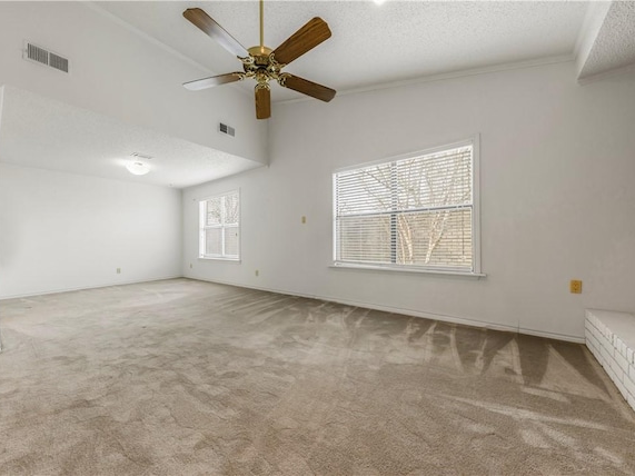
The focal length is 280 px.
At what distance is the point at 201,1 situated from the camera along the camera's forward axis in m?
2.51

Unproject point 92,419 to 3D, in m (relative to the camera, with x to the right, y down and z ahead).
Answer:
(-1.20, 0.97, 1.45)

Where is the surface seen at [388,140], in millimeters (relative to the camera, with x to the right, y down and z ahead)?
(930, -1287, 3732)

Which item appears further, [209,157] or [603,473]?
[209,157]

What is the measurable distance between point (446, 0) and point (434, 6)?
0.10 m

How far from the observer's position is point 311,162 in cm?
450

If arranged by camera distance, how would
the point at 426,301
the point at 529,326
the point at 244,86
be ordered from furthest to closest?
the point at 244,86 → the point at 426,301 → the point at 529,326

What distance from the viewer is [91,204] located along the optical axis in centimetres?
556

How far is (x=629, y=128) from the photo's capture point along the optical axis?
99.1 inches

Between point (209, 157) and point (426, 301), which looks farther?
point (209, 157)

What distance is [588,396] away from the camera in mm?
1770

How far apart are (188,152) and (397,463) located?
14.6 ft

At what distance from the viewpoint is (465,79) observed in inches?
126

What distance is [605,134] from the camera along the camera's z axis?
2594 millimetres

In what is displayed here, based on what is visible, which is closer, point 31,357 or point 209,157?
point 31,357

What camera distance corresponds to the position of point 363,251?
4.02 m

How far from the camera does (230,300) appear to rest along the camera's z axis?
4.36 m

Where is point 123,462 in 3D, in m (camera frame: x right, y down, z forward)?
(-0.84, 0.97, 1.18)

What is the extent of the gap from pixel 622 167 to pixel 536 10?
5.01 ft

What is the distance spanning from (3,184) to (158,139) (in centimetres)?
329

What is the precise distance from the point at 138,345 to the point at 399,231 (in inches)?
123

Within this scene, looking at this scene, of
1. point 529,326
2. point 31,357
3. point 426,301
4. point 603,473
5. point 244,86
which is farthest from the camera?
point 244,86

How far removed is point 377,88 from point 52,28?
3535 mm
